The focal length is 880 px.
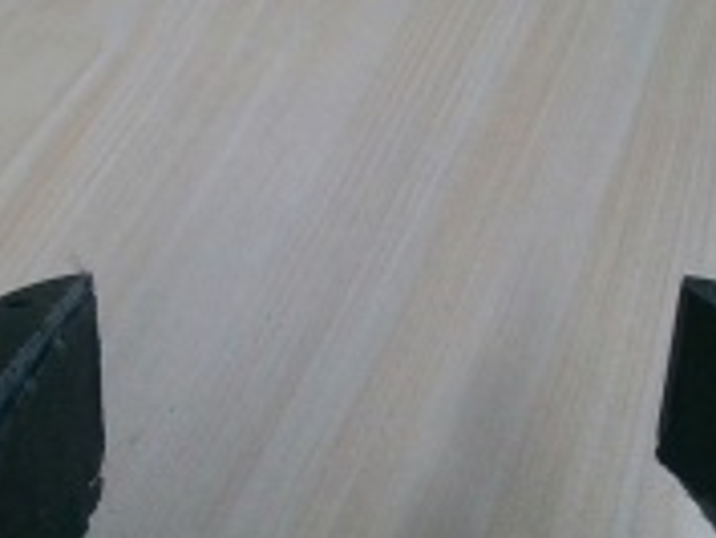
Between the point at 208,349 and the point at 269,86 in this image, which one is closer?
the point at 208,349

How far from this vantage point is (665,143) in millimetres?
196

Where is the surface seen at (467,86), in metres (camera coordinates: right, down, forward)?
(0.025, -0.042, 0.205)

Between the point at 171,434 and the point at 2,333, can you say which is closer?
the point at 2,333

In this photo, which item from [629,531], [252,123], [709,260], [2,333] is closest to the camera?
[2,333]

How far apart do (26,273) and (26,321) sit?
0.101 meters

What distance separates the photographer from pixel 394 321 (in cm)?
17.3

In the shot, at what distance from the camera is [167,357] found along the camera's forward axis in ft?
0.553

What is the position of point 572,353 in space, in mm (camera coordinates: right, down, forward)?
(40, 16, 169)

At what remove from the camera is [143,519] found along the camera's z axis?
0.498 feet

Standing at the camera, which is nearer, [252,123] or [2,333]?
[2,333]

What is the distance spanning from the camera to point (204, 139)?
197mm

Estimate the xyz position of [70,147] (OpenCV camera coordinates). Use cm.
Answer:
(-6.6, -2.8, 19.7)

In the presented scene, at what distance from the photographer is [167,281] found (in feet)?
0.583

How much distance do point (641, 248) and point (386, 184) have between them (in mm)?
54

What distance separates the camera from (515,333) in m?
0.171

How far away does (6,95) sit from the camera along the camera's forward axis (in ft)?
0.675

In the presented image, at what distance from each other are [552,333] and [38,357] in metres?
0.112

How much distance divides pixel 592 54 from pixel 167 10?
105 millimetres

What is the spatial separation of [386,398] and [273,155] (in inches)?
2.48

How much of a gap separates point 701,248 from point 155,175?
116mm

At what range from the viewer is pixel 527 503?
15.4 centimetres

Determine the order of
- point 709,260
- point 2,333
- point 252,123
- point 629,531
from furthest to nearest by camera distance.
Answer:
point 252,123
point 709,260
point 629,531
point 2,333
